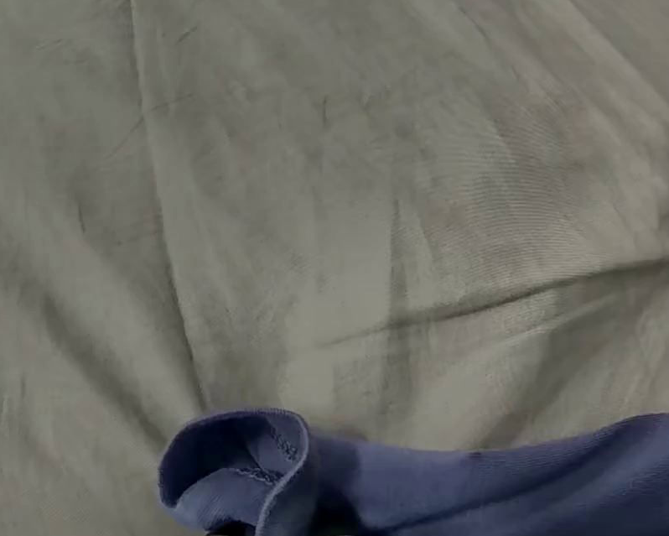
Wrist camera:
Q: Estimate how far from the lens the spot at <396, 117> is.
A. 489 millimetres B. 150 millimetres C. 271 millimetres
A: B. 150 millimetres
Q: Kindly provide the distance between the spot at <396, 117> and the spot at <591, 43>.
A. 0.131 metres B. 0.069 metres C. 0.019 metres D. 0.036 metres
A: A. 0.131 metres
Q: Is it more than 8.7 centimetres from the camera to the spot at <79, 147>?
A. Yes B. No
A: A. Yes
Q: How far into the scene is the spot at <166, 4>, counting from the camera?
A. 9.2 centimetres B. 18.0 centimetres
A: B. 18.0 centimetres
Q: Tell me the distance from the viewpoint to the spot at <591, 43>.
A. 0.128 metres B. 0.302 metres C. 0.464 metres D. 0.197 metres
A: D. 0.197 metres
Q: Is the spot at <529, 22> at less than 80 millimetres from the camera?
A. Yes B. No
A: B. No
